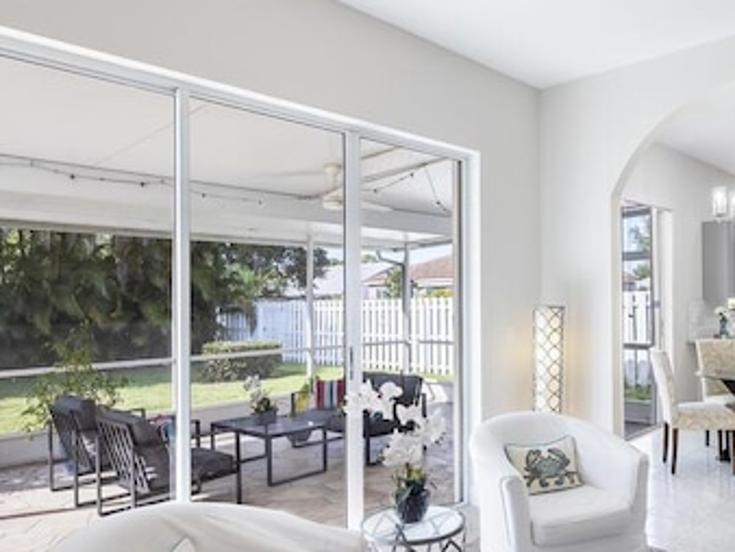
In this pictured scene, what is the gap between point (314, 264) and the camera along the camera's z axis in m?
3.61

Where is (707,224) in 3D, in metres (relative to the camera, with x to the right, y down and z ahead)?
(3.97, -0.62, 6.84)

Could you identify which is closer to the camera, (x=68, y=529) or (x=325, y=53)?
(x=68, y=529)

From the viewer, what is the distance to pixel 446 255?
425 cm

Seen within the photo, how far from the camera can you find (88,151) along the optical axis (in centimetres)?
305

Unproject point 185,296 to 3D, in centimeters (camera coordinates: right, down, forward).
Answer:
(-79, 11, 311)

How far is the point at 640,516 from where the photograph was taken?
2770 mm

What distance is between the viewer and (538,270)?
462cm

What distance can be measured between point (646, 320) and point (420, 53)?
400cm

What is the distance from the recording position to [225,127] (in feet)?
11.1

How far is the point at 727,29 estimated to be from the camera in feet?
11.5

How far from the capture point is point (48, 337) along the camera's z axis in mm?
2826

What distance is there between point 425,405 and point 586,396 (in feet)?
3.91

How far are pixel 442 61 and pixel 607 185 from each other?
1378mm

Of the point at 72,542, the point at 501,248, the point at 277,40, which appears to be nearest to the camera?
the point at 72,542

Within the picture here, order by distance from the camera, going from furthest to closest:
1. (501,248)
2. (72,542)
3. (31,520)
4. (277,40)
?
(501,248)
(277,40)
(31,520)
(72,542)

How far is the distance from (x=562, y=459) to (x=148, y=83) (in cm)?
262

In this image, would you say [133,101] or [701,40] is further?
[701,40]

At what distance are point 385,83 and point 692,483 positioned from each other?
11.7ft

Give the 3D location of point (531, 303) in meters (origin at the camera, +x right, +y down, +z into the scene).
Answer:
(1.22, 0.20, 4.54)

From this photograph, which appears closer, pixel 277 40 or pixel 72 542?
pixel 72 542

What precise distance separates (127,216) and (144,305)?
1.28 feet

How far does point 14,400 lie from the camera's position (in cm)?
276
